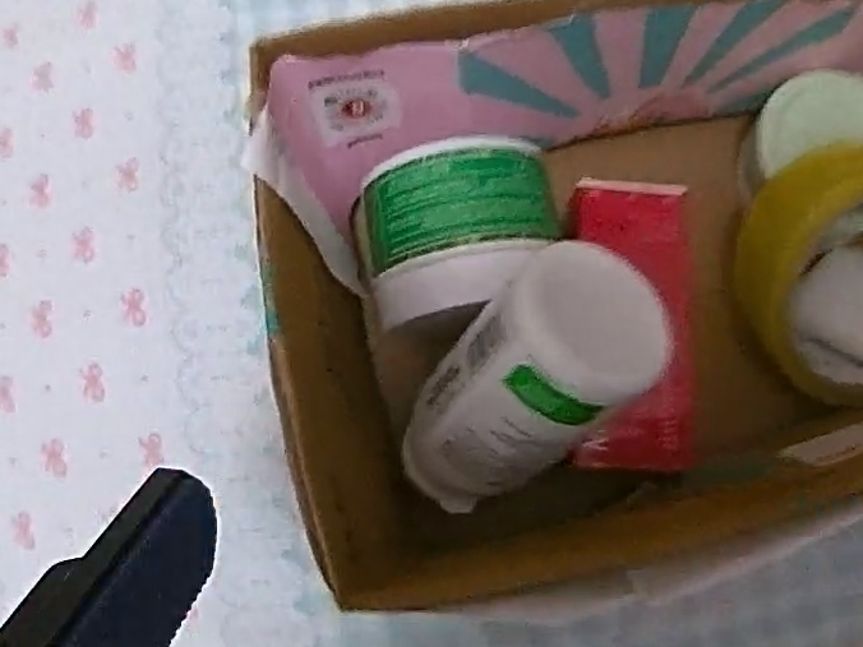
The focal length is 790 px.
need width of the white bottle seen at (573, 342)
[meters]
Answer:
I'd estimate 0.042 meters.
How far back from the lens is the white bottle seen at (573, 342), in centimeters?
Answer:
The camera is 19.2 centimeters from the white bottle seen at (573, 342).
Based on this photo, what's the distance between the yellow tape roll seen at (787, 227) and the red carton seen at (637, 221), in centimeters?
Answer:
Just about 5.2 centimeters.
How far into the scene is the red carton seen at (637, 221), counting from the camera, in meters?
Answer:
The depth is 0.272 meters.
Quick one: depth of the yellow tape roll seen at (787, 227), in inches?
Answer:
Its depth is about 10.0 inches.
